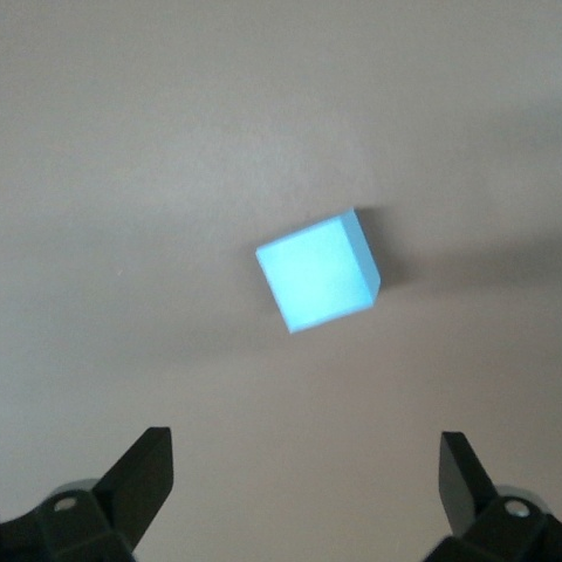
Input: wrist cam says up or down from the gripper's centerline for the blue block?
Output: up
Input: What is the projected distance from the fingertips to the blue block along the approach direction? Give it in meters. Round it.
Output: 0.13
